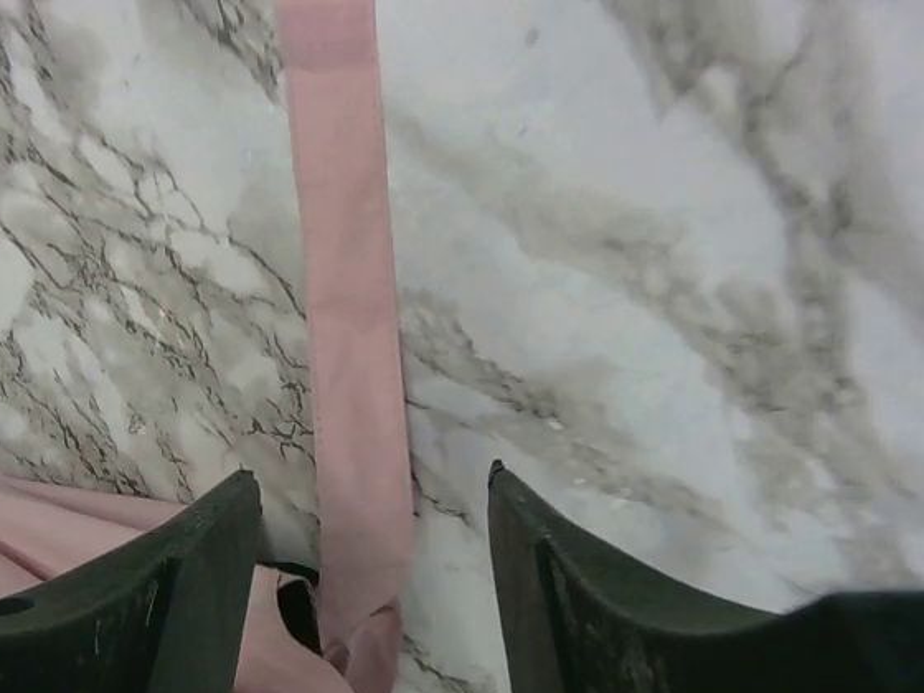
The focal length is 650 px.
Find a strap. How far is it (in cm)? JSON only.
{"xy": [327, 37], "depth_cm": 20.1}
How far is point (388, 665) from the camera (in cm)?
22.4
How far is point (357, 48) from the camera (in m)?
0.201
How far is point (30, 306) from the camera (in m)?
0.221
